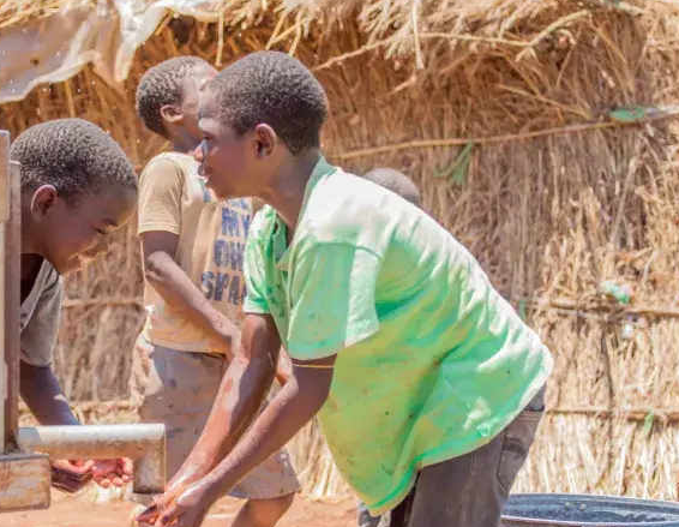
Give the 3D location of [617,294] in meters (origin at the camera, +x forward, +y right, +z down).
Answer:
(6.86, 1.27, 0.14)

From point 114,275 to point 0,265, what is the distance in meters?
6.41

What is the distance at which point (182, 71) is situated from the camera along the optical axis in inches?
180

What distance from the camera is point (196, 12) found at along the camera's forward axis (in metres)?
7.51

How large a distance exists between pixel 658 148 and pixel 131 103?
9.51 ft

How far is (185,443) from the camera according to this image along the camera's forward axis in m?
4.47

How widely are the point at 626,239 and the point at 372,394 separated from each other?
4.14m

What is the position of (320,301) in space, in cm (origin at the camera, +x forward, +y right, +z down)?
(281, -4, 7)

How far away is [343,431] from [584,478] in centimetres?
396

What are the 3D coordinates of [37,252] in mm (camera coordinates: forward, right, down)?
(3021, -618, -23)

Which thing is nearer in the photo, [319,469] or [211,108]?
[211,108]

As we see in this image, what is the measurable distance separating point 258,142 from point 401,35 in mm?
3930

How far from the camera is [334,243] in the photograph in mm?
2838

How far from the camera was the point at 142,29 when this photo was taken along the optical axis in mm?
7587

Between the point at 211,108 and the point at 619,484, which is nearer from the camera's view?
the point at 211,108

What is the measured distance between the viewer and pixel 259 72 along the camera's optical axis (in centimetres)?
299

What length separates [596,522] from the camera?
145 inches

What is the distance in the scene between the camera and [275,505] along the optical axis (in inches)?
181

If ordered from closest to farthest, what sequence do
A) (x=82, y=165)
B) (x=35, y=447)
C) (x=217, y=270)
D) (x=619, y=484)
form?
(x=35, y=447), (x=82, y=165), (x=217, y=270), (x=619, y=484)

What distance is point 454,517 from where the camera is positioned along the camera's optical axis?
3.07 meters

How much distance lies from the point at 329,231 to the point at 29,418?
18.4 feet

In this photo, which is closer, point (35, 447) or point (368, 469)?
point (35, 447)

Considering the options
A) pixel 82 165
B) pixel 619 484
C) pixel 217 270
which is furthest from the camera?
pixel 619 484
